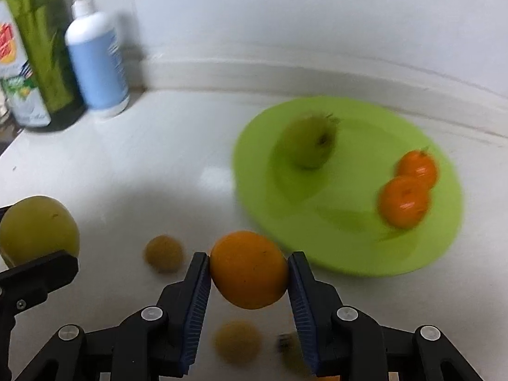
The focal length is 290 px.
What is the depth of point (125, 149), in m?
0.293
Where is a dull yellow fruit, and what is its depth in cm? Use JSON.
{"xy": [238, 342], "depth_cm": 14.5}
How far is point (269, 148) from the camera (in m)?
0.269
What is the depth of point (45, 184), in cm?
25.7
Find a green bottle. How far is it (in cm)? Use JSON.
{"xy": [24, 74], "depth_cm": 24.8}
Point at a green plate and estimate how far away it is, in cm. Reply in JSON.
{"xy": [322, 214], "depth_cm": 22.7}
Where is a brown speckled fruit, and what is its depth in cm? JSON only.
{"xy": [163, 252], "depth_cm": 18.5}
